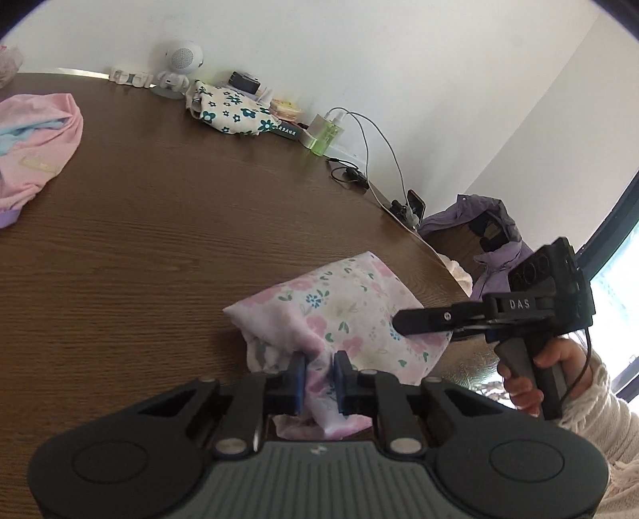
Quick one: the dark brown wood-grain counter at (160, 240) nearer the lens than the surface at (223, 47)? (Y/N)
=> Y
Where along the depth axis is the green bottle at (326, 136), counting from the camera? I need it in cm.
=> Around 65.3 cm.
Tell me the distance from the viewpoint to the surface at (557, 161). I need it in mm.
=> That's 911 mm.
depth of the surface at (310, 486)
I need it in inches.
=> 1.9 in from the camera.
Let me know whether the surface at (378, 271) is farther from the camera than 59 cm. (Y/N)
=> N
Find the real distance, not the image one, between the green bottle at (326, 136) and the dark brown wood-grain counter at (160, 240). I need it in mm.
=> That's roughly 570 mm.
